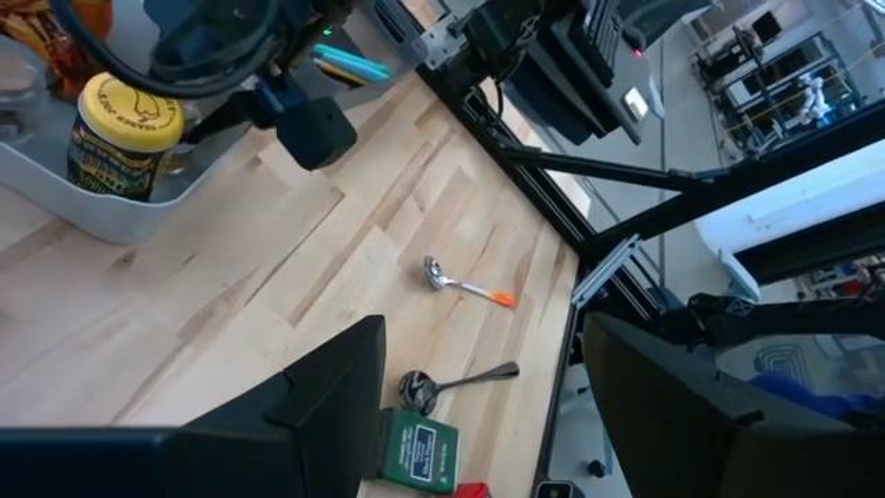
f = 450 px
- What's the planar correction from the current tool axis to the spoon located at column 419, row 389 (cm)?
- Left: 3.7 cm and down: 21.4 cm
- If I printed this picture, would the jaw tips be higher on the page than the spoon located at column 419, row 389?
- Yes
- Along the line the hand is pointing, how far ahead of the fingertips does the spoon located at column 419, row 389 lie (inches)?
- 10.3 in
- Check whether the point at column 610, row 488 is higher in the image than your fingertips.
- No
